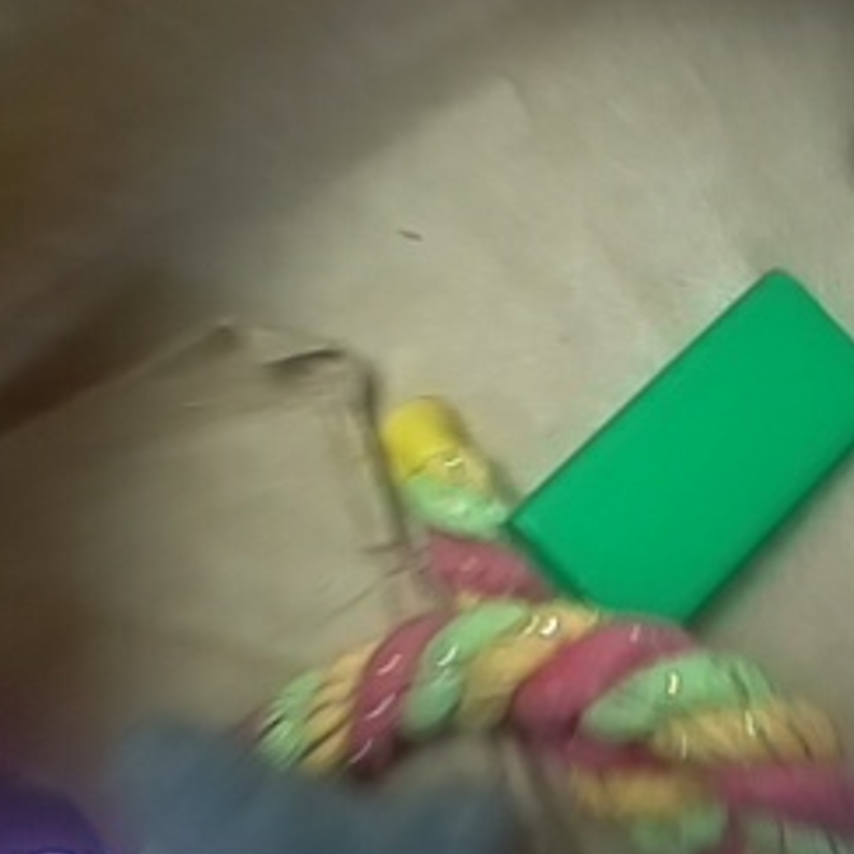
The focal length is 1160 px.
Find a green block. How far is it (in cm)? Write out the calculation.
Position in the image: (666, 502)
Edges: (641, 393), (771, 531)
Span in the image = sqrt((771 - 641)^2 + (531 - 393)^2) = 190 px
True span: about 2.9 cm
Depth = focal length * true span / span in the image = 1160 * 2.9 / 190 = 17.7 cm
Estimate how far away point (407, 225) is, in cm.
20.1
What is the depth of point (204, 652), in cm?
19.2
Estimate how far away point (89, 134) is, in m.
0.180
